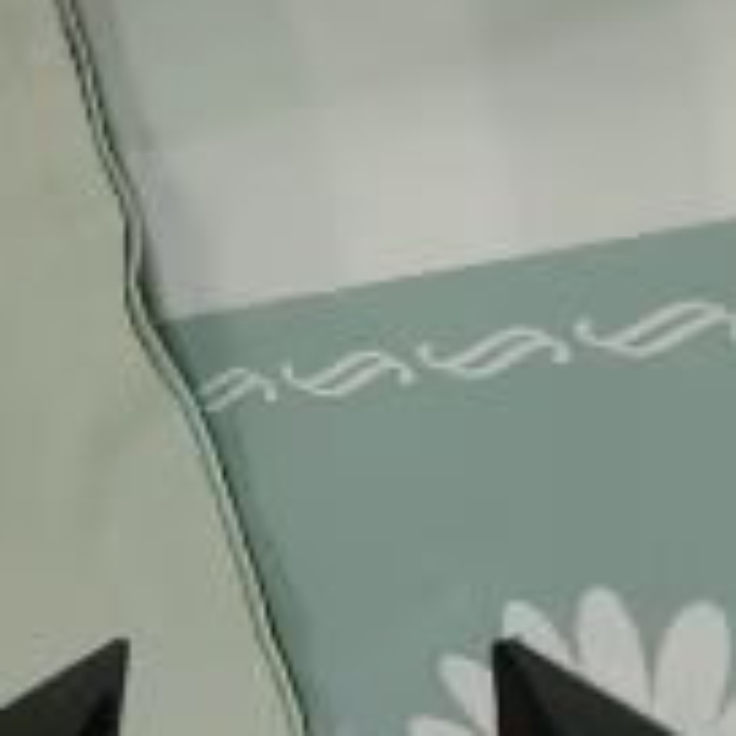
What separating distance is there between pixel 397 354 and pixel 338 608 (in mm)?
70

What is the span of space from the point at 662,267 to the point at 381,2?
0.080m

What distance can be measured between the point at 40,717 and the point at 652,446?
0.503ft

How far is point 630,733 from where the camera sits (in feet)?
0.514

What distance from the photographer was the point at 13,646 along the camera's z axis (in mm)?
354

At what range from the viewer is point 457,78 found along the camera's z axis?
26.2 cm

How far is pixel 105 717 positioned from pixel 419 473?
13.1cm

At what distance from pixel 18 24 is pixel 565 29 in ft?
0.441

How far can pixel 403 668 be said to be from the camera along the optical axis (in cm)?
30.6

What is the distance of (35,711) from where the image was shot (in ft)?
0.518

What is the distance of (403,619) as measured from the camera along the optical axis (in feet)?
0.992

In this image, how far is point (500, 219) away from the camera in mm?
267

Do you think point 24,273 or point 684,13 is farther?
point 24,273

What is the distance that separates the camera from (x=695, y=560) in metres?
0.269

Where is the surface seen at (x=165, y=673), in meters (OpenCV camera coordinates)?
(-0.056, 0.084, 0.336)

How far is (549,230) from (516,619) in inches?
3.61

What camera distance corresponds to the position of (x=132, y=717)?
345 mm

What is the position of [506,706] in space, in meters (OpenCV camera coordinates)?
(0.021, 0.050, 0.184)

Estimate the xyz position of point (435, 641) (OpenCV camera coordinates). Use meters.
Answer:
(0.016, 0.067, 0.300)
